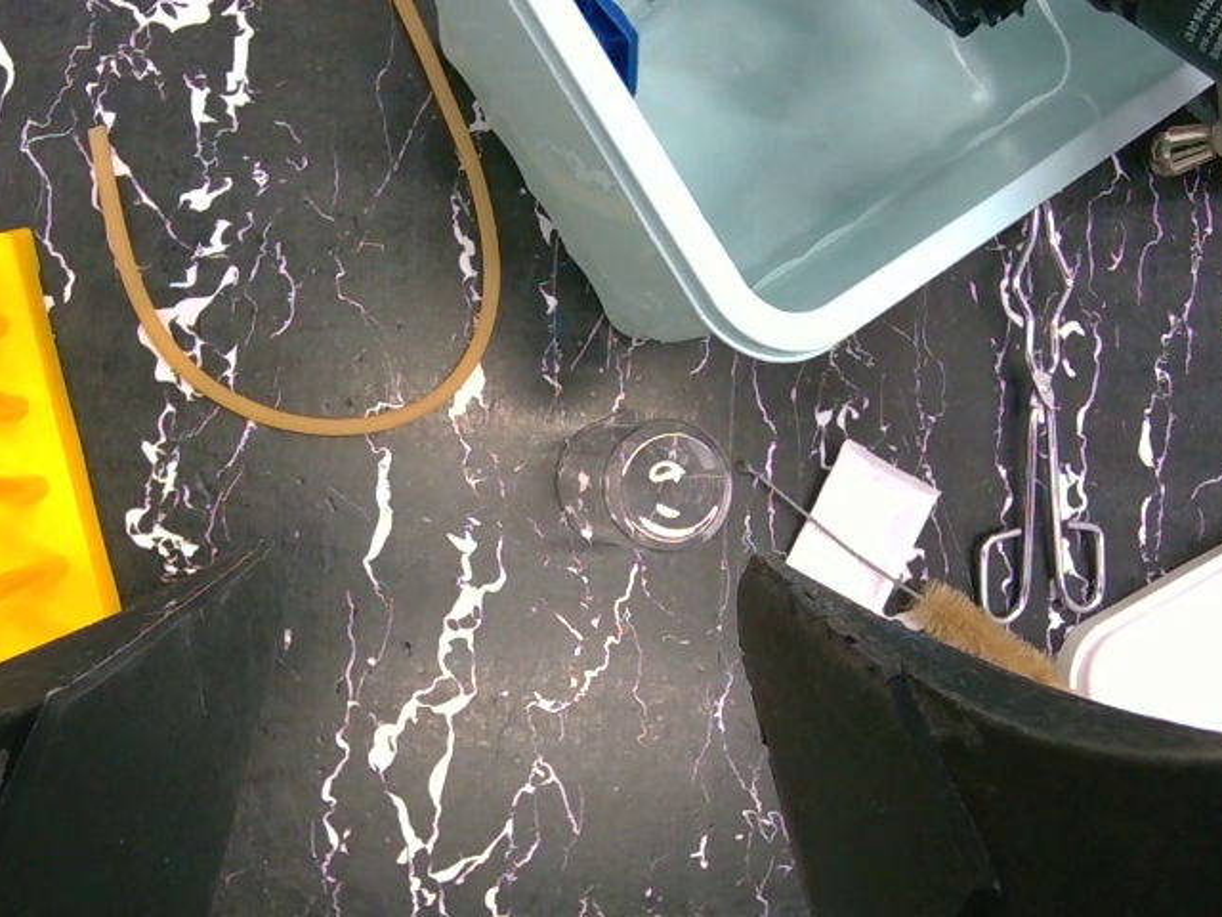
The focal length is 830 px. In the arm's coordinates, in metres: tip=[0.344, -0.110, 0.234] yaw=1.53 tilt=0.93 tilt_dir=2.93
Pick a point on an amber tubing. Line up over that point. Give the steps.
Amber tubing: pixel (277, 419)
Spot straight below the gripper: (403, 521)
Error right in the picture ≈ -0.053 m
Error up in the picture ≈ 0.043 m
Picture right, in the arm's axes = (cos(yaw), sin(yaw)) = (cos(1.53), sin(1.53)) = (0.041, 0.999)
Picture up, in the arm's axes = (-sin(yaw), cos(yaw)) = (-0.999, 0.041)
Move = error right × picture right + error up × picture up = -0.053 × (0.041, 0.999) + 0.043 × (-0.999, 0.041) = (-0.045, -0.051) m
Goal = tip + move = (0.344, -0.110) + (-0.045, -0.051) = (0.299, -0.161) m
Distance to move = √((-0.045)² + (-0.051)²) = 0.068 m
Lined up before moving (within 0.02 m)? 0.068 ≥ 0.02, so no
